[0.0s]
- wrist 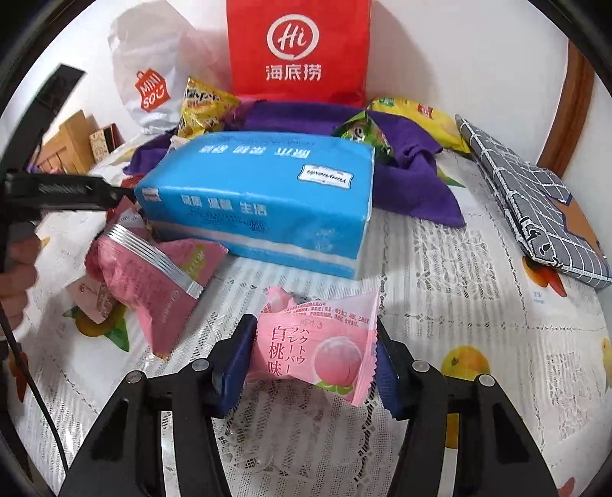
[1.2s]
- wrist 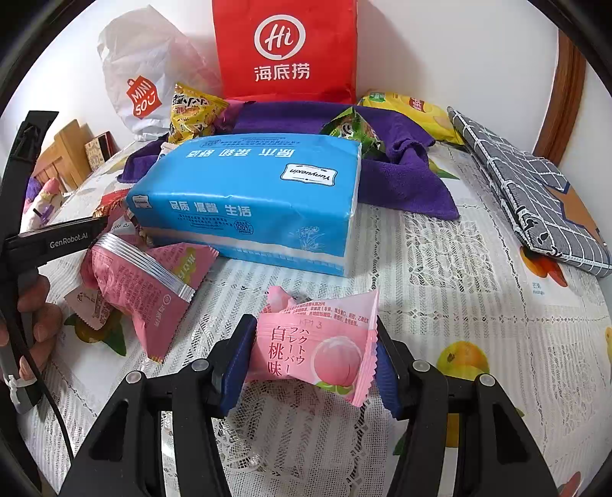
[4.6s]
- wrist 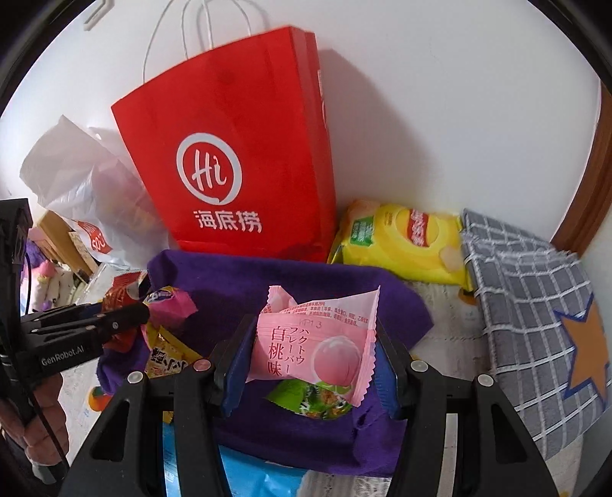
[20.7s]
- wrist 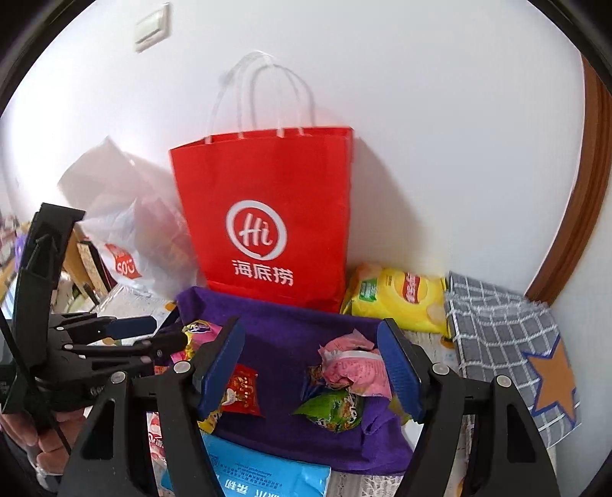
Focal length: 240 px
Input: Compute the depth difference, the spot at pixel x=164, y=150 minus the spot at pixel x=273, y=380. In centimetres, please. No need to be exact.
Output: 6 centimeters
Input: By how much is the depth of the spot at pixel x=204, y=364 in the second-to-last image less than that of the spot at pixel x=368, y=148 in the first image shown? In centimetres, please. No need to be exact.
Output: 7 centimeters
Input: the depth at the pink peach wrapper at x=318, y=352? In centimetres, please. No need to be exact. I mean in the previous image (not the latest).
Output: 9 centimeters
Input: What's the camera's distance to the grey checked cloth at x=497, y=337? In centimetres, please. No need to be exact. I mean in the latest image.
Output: 29 centimeters
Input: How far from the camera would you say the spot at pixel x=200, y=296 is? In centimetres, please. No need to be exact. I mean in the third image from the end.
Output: 14 centimeters
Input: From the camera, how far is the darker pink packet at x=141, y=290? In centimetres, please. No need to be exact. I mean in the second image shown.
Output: 10 centimeters
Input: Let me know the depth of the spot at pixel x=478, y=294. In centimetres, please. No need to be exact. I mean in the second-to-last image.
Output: 20 centimeters
